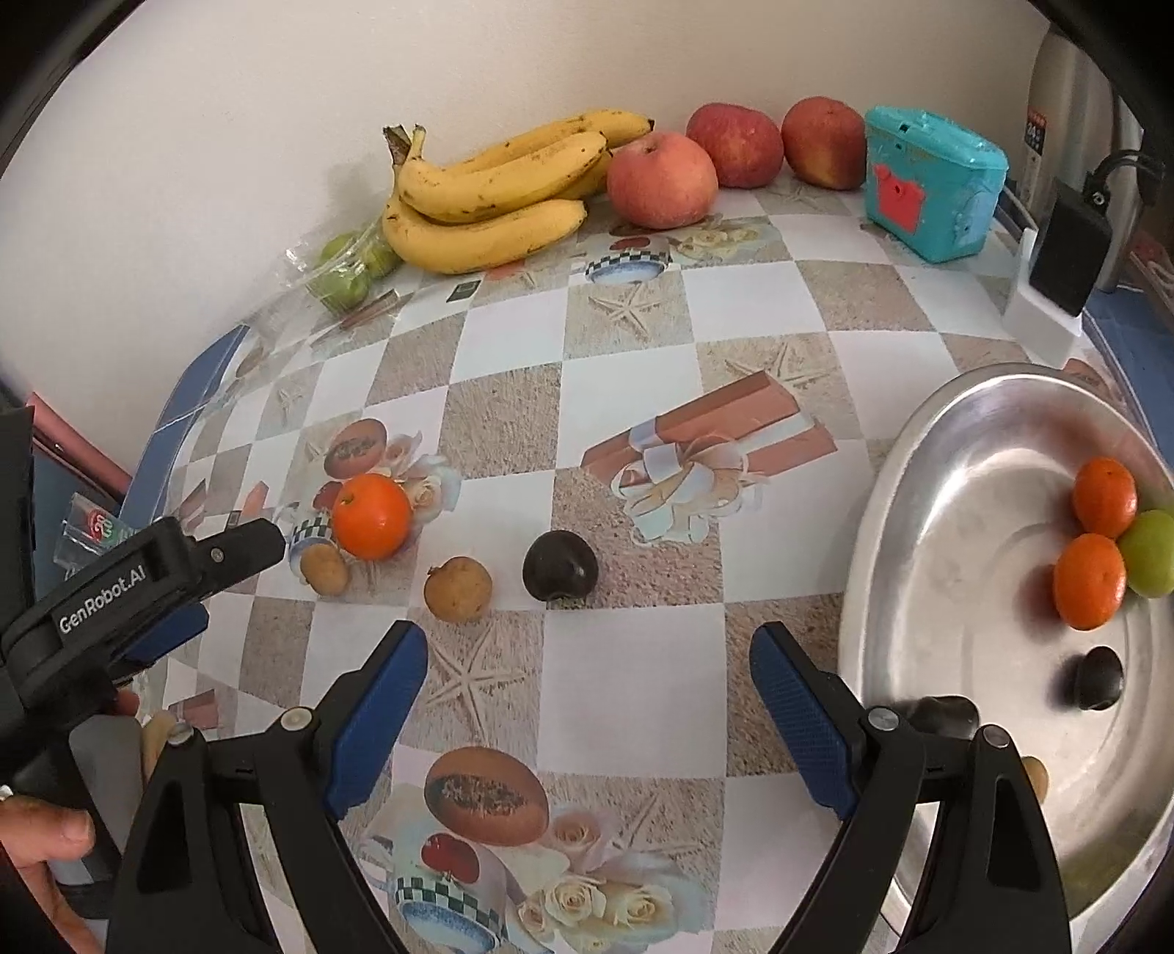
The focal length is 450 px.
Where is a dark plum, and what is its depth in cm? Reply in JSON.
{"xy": [560, 566], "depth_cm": 15.4}
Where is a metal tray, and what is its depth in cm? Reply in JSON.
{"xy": [954, 514], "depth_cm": 13.0}
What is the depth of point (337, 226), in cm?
35.9
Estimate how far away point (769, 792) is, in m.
0.116
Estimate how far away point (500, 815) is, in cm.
13.6
